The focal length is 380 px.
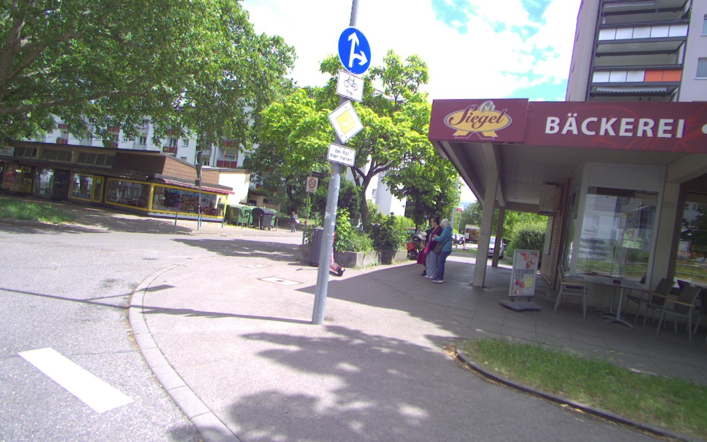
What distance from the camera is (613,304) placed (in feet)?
26.0

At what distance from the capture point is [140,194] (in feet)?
82.6

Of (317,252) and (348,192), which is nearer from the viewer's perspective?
(317,252)

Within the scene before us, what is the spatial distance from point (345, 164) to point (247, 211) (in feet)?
76.0

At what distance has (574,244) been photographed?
9.06m

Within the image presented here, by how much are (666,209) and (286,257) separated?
1020 cm

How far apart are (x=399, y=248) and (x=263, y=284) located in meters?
7.88

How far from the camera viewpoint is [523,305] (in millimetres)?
7476

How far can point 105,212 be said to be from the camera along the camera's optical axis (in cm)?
2238

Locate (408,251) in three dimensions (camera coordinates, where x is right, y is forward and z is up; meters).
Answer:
(2.28, 15.71, -1.24)

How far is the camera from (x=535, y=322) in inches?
270

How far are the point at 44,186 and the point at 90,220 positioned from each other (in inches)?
558

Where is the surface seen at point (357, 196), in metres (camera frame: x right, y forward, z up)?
(0.13, 11.49, 0.72)

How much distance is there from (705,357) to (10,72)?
2558cm

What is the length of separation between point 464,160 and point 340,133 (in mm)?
5373

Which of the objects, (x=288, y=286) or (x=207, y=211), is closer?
(x=288, y=286)

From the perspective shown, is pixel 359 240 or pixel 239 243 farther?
pixel 239 243

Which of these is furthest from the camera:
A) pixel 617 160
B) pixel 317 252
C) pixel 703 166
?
pixel 317 252

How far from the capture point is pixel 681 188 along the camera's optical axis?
26.4 ft

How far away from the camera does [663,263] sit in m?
8.10

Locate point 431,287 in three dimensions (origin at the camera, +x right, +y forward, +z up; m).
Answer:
(1.87, 9.06, -1.54)

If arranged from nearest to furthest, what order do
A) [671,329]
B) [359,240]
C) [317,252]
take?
[671,329], [317,252], [359,240]

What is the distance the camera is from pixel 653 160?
7.98 meters
